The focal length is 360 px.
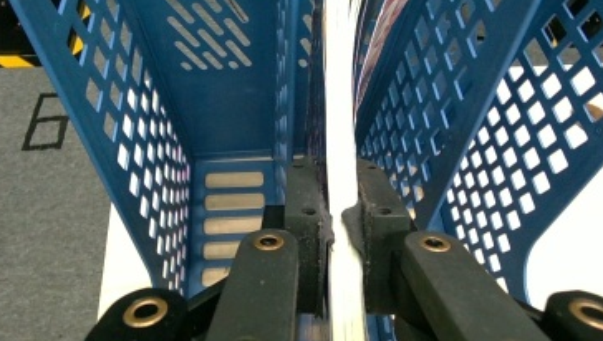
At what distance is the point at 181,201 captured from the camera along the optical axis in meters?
0.300

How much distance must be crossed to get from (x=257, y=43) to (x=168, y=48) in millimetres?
59

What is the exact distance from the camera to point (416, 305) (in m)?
0.070

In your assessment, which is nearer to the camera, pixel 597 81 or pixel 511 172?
pixel 597 81

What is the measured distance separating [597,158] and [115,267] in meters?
0.362

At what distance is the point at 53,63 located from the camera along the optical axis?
0.400 ft

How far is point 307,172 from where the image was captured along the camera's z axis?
0.107 metres

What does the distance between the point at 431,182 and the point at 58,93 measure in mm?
181

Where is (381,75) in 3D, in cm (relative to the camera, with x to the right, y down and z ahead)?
(6.1, -7.2, 27.1)

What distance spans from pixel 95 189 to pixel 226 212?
84.7 centimetres

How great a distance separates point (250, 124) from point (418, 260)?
0.274 metres

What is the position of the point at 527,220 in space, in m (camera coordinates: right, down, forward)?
(0.154, 0.034, 0.244)

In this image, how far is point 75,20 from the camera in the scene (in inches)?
5.45

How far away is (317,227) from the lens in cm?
8.0

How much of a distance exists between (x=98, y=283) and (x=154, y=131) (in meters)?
0.856

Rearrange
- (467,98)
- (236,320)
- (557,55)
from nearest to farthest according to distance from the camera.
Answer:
(236,320)
(467,98)
(557,55)

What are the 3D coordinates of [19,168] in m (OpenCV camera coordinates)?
(-0.820, -0.007, 1.035)

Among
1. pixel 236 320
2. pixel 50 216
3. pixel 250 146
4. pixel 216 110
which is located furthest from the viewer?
pixel 50 216

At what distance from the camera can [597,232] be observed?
371 mm

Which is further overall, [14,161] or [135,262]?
[14,161]

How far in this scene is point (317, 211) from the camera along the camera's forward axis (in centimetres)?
8.3

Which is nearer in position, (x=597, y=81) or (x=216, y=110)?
(x=597, y=81)

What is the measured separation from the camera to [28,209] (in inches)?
38.70
